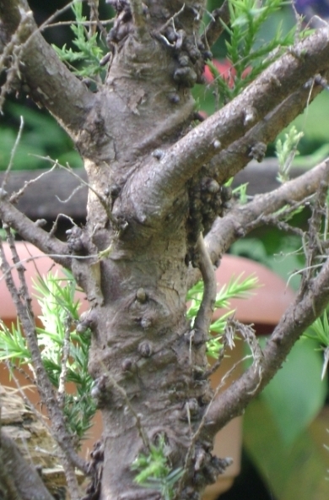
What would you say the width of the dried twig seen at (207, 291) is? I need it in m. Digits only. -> 0.007
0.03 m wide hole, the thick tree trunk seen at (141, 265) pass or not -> no
